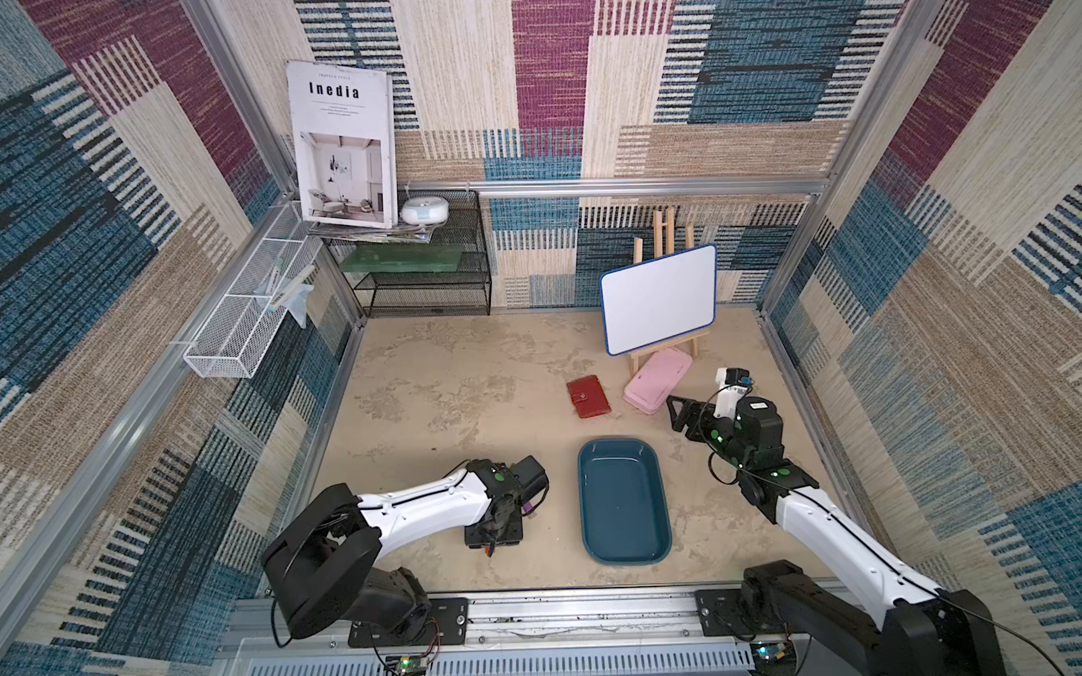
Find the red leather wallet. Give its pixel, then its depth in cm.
(590, 399), 103.1 cm
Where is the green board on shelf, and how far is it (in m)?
(362, 257), 1.018 m
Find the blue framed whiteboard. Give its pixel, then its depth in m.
(665, 298), 0.957 m
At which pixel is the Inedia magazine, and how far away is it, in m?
(347, 174), 0.810 m
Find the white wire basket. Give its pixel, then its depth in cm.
(233, 341), 71.8 cm
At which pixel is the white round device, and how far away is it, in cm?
(415, 210), 87.9 cm
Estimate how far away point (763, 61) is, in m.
0.784
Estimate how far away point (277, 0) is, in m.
0.703
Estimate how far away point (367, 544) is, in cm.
43.1
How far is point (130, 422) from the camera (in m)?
0.557
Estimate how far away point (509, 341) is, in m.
1.165
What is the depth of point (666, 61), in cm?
78.3
